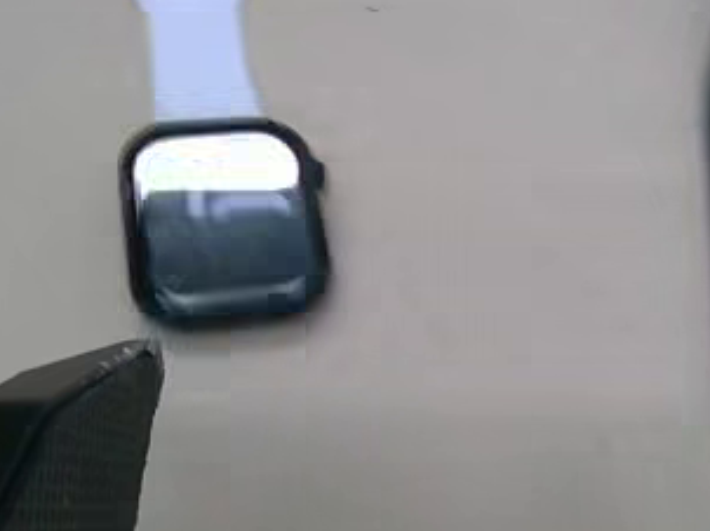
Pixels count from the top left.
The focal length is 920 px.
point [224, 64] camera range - 19.3 cm
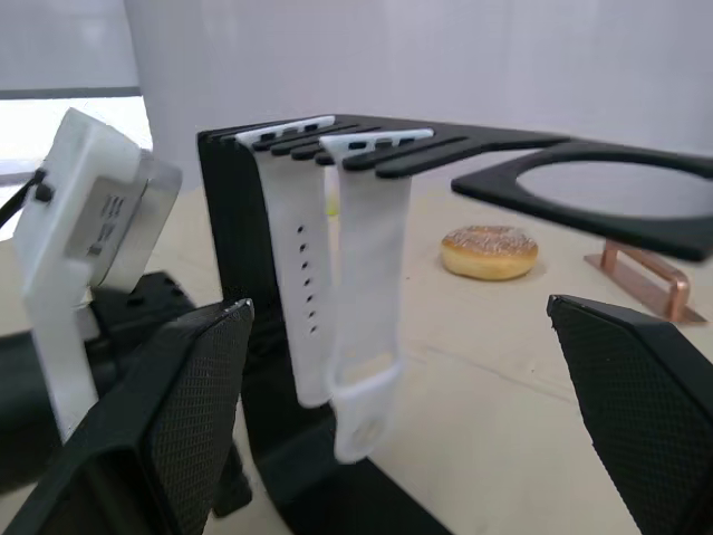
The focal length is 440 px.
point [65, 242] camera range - 10.5 cm
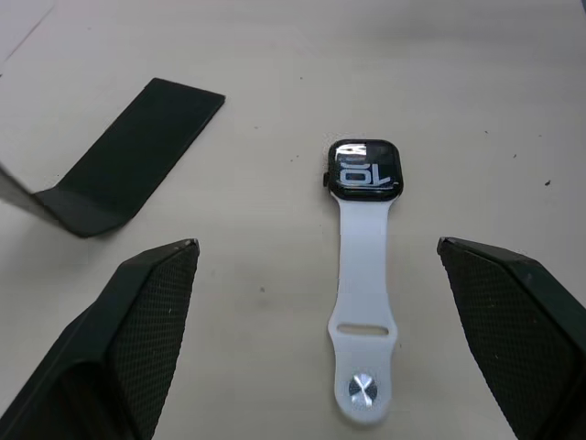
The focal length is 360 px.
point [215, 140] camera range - 21.4 cm
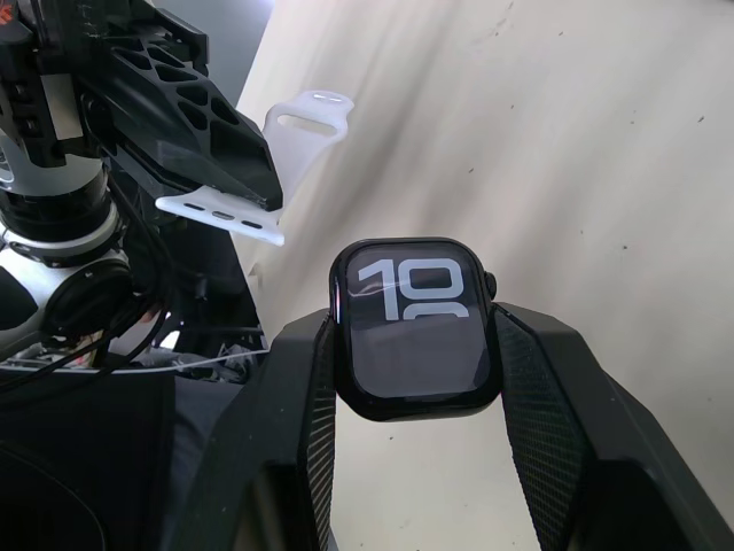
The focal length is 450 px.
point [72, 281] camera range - 28.8 cm
